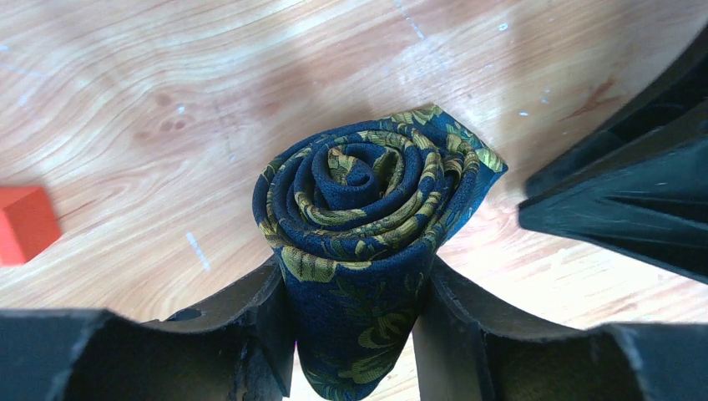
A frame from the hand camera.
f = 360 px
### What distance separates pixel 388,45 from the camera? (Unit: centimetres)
Measured from the camera, pixel 388,45 is 15.0 centimetres away.

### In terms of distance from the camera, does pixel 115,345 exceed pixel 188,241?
No

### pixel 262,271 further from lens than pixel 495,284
No

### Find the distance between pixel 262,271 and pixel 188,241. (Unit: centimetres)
As the crow flies, pixel 262,271 to pixel 188,241 is 9.0 centimetres.

